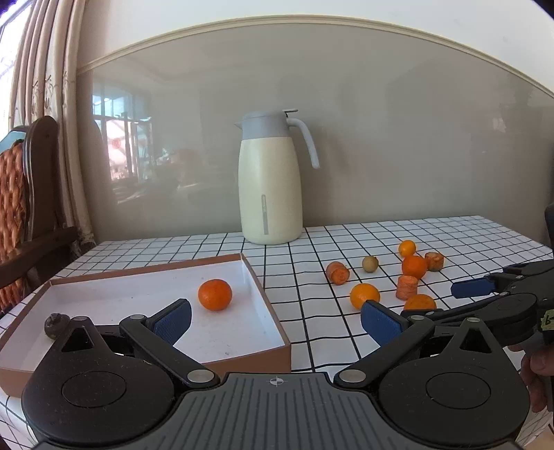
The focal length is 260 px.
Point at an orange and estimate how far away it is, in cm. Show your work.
Position in the image: (214, 293)
Endpoints: (197, 295), (231, 295)
Size in the image = 231 - 197 = 34 px
True size ≈ 4.2 cm
Distance = focal length * true size / size in the image = 260 * 4.2 / 34 = 32.1 cm
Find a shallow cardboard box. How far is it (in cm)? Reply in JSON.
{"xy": [241, 338], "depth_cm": 26.1}
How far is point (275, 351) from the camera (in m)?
0.183
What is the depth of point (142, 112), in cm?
56.0
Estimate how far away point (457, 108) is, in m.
0.557
